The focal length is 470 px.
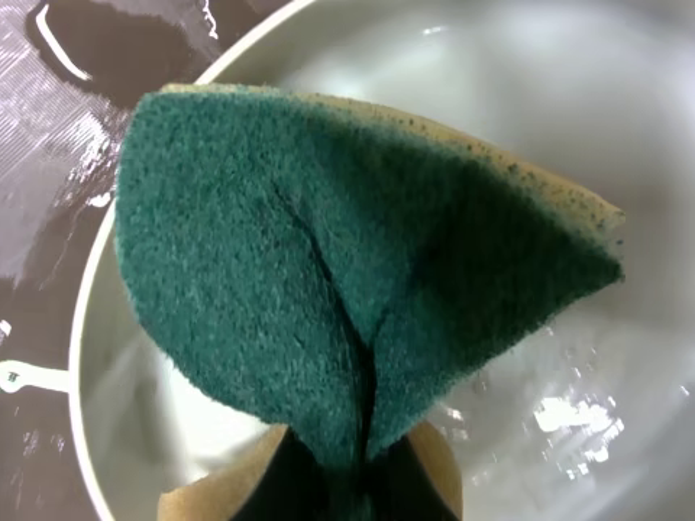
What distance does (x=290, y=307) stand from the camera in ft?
0.23

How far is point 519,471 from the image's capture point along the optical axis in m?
0.14

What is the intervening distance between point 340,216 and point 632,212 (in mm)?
89

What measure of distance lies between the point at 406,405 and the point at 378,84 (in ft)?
0.22

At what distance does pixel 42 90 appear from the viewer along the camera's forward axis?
0.09 metres

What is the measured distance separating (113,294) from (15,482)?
0.06 m

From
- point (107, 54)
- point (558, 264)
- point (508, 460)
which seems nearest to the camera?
point (558, 264)

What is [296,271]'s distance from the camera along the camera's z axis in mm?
70

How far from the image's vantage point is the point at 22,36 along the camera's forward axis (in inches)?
3.38

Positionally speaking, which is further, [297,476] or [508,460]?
[508,460]

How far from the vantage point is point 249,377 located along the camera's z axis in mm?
74

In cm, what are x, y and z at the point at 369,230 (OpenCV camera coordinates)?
(0.3, -0.4, 6.7)

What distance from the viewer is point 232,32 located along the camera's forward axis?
0.09m

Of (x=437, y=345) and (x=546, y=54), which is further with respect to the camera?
(x=546, y=54)

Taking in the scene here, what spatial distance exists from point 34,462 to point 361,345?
0.323 feet

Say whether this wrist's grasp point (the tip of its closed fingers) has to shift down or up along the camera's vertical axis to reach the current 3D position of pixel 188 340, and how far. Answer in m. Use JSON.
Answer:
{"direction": "up", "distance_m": 0.021}

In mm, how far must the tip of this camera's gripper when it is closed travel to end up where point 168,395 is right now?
49

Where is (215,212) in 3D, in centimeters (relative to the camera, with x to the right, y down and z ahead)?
(-2.0, -0.7, 7.0)

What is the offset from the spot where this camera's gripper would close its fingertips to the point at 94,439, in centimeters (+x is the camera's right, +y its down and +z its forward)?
(-5.9, 0.8, 1.4)

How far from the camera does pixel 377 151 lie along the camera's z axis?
0.07 meters

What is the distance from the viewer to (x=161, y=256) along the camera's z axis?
0.241 feet

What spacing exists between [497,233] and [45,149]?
0.287 feet

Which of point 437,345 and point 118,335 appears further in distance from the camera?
point 118,335

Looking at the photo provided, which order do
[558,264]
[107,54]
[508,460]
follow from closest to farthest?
[558,264], [107,54], [508,460]

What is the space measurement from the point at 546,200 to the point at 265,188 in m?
0.04

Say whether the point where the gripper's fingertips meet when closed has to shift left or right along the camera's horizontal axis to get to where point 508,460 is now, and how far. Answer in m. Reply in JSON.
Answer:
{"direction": "right", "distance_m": 0.049}

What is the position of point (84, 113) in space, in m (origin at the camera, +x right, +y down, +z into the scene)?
(-0.052, -0.029, 0.092)
